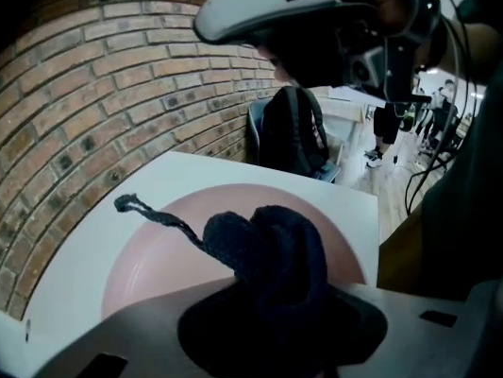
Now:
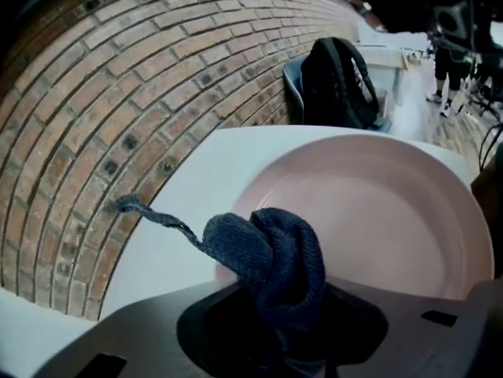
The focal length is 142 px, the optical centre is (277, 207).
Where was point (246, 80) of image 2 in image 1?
[210, 111]
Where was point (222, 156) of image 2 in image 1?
[163, 177]
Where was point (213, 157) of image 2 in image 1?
[156, 177]
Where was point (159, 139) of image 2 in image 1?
[114, 148]
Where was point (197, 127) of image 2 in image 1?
[152, 144]
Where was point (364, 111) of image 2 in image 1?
[315, 156]
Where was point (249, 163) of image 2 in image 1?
[181, 188]
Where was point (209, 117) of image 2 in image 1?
[166, 138]
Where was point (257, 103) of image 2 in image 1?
[216, 133]
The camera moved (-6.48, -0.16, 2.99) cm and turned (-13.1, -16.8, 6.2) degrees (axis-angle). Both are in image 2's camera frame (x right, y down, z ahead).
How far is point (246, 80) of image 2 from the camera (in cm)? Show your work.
Same point in image 1: (210, 111)
Lens distortion: too large to triangulate
Depth by eye ≈ 43.4 cm
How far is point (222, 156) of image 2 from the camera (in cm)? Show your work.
Same point in image 1: (163, 177)
Lens distortion: too large to triangulate
Depth by eye ≈ 30.2 cm
